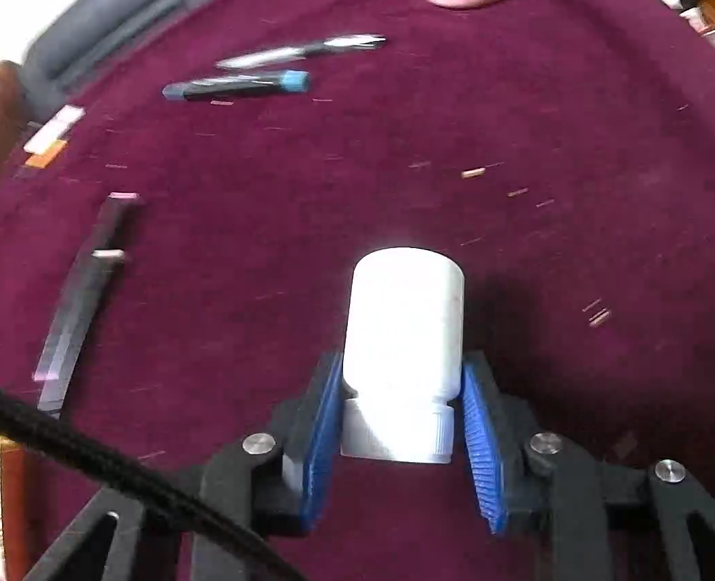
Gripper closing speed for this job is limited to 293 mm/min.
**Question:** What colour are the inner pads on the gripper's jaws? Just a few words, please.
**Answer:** Bright blue

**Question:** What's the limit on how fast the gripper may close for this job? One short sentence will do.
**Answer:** The gripper's closing speed is limited to 293 mm/min.

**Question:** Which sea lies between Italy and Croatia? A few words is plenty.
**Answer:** The Adriatic Sea

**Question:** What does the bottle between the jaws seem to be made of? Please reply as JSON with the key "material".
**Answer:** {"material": "plastic"}

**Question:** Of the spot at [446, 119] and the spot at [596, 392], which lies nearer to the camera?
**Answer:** The spot at [596, 392]

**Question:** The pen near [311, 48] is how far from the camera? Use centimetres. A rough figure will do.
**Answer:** About 26 centimetres

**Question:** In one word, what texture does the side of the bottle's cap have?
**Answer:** Ridged

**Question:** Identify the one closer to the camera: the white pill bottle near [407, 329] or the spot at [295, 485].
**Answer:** The spot at [295, 485]

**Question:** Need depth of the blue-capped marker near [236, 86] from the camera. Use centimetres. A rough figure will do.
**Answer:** About 27 centimetres

